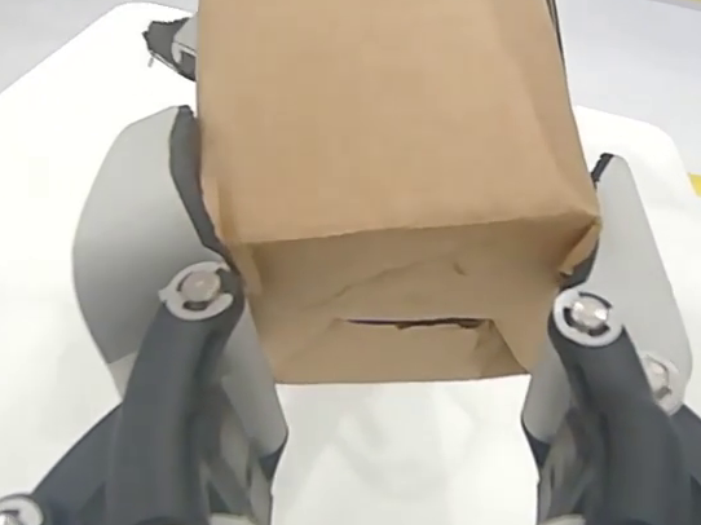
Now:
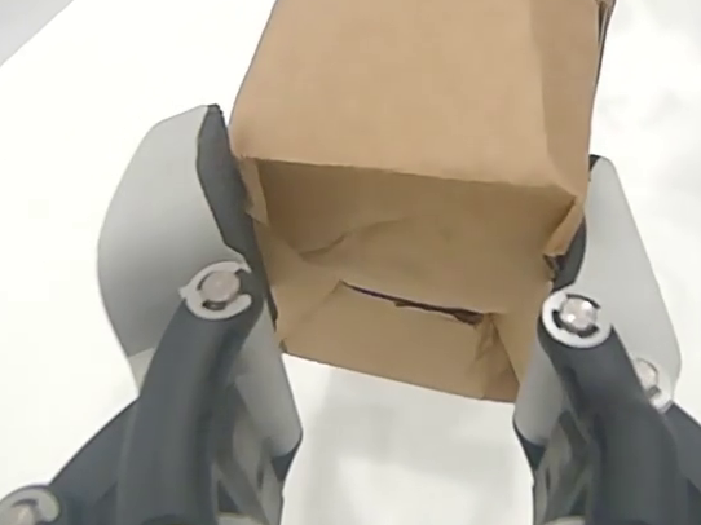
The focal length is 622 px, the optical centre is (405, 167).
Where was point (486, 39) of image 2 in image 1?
moved
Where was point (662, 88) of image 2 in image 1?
hidden
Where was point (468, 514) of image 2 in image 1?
out of view
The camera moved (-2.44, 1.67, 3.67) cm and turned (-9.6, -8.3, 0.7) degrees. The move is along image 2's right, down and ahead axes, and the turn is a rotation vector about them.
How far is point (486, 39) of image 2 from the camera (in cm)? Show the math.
Match in image 1: it moved, so can't triangulate
Depth by eye ~ 11.9 cm
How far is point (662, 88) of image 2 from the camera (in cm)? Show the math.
Match in image 1: hidden, so can't triangulate
Depth by eye ~ 42.7 cm
